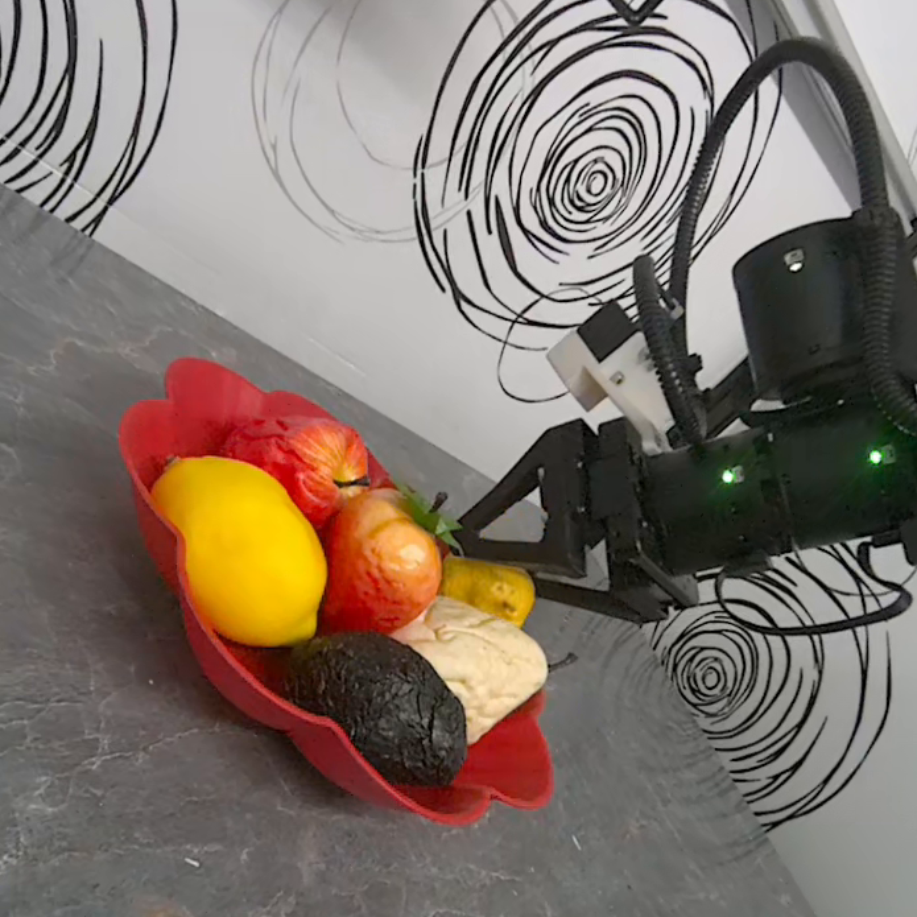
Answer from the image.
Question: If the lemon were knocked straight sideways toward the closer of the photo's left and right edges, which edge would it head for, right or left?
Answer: Left

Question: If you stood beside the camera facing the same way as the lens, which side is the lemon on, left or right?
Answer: Left

